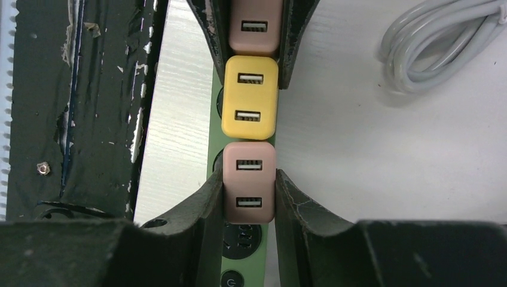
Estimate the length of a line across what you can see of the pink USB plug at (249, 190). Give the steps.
Real span ~ 3.9 cm
Endpoints: (249, 142), (249, 223)
Span in pixels = 223 - 142 = 81 px
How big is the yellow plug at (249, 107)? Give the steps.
Real span ~ 4.0 cm
Endpoints: (247, 139), (253, 56)
Span in pixels = sqrt((253 - 247)**2 + (139 - 56)**2) = 83 px
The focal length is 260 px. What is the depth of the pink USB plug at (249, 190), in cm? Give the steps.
Distance from the camera = focal length * real span / span in pixels = 260 * 3.9 / 81 = 12.5 cm
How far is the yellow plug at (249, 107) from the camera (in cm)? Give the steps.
Distance from the camera = focal length * real span / span in pixels = 260 * 4.0 / 83 = 12.5 cm
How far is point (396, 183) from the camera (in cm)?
20.4
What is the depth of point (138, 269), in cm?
3.8
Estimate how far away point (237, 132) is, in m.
0.127
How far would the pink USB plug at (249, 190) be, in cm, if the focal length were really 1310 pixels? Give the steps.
Distance from the camera = focal length * real span / span in pixels = 1310 * 3.9 / 81 = 63.1 cm
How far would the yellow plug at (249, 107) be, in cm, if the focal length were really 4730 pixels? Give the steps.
Distance from the camera = focal length * real span / span in pixels = 4730 * 4.0 / 83 = 228.0 cm
